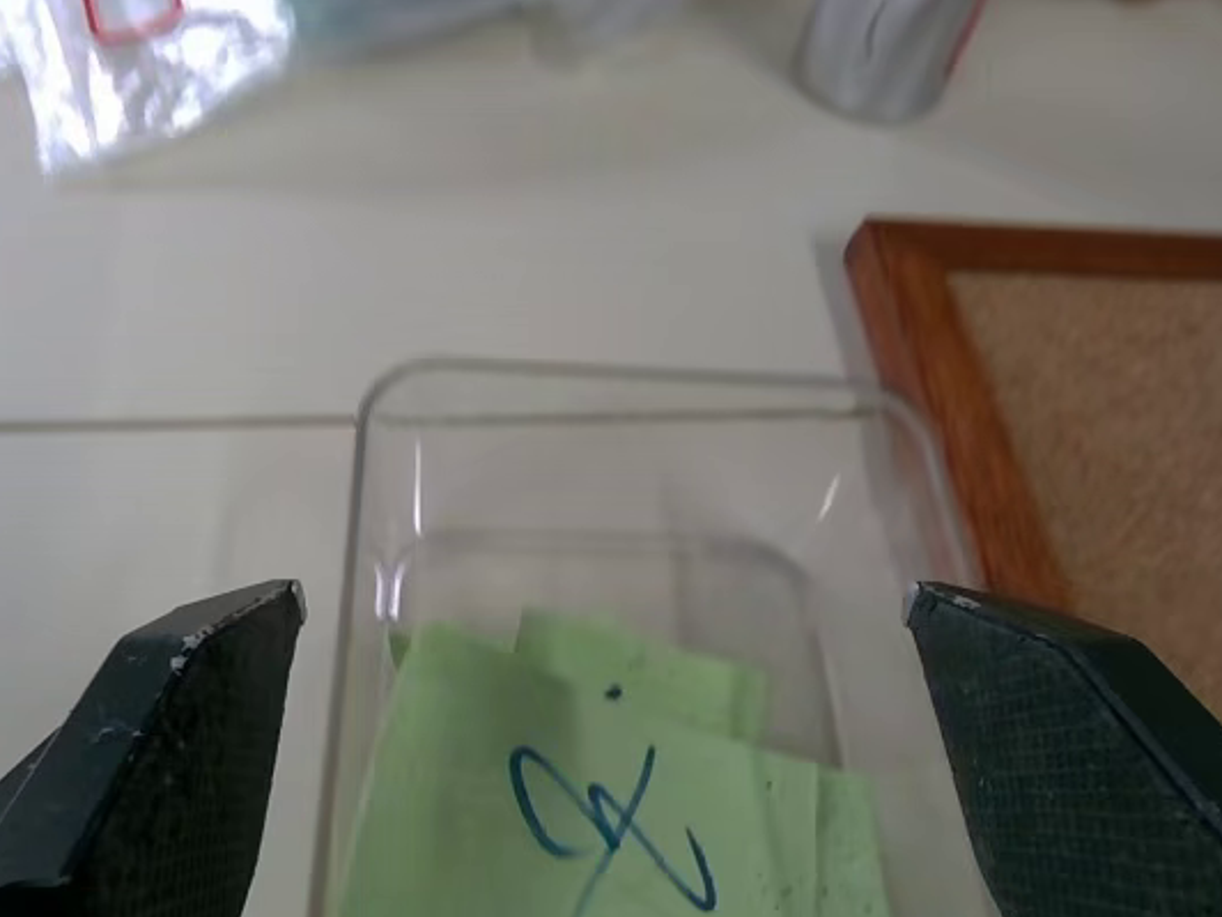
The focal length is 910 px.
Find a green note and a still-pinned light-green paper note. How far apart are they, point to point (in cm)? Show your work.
Green note: at (687, 690), depth: about 17.2 cm
Still-pinned light-green paper note: at (462, 885), depth: about 13.9 cm
Difference across the image: about 4.8 cm
Depth difference = 17.2 - 13.9 = 3.3 cm
Total distance = sqrt(difference across the image^2 + depth difference^2) = sqrt(4.8^2 + 3.3^2) = 5.8 cm
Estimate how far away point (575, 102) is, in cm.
29.7
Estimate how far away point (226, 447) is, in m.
0.221
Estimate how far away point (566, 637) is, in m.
0.177
